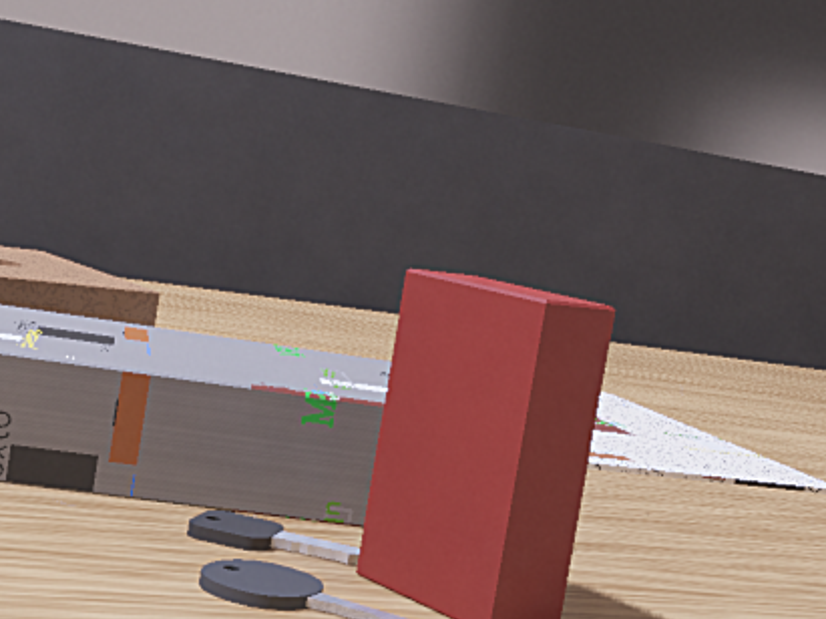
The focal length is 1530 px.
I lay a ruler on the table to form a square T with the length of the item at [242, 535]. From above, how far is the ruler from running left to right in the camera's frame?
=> Roughly 79 deg
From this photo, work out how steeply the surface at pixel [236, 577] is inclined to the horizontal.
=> Roughly 2 deg
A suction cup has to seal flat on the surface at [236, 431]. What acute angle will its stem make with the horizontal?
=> Roughly 0 deg
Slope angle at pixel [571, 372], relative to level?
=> Roughly 90 deg
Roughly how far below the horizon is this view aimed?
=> Roughly 5 deg
